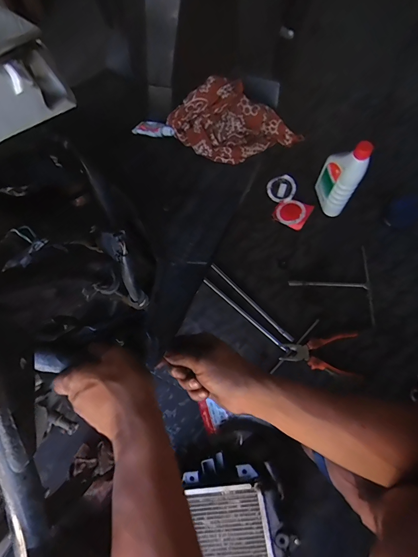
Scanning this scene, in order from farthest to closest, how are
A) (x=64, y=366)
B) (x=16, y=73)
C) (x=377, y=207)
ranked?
1. (x=377, y=207)
2. (x=64, y=366)
3. (x=16, y=73)

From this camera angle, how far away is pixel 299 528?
1.777 feet

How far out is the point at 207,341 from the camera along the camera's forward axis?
39.6 cm

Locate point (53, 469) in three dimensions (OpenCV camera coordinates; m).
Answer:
(-0.297, 0.364, 0.604)

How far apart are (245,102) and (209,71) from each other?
0.13 metres

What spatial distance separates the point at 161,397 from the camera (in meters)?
0.63

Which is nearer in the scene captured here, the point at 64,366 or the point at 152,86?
the point at 64,366

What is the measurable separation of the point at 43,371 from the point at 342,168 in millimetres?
616

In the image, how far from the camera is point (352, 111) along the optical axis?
84.0 cm

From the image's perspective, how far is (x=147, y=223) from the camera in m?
0.39

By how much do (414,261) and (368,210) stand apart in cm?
18.2

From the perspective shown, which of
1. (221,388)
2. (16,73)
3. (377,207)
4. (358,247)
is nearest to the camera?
(16,73)

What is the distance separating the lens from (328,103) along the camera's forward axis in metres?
0.91

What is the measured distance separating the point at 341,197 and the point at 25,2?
1156 mm

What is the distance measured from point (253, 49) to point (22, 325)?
499mm

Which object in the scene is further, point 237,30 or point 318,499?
point 318,499

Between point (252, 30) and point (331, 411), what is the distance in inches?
20.54

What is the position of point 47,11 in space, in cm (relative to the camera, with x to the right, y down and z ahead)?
(-53.9, -89.6, 106.3)

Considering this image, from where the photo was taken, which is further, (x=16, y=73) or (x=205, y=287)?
(x=205, y=287)

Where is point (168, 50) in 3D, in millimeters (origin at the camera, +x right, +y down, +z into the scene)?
(-56, -311, 432)

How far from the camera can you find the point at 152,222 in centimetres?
39.6

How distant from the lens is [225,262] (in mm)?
715

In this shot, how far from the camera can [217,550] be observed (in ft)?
1.58
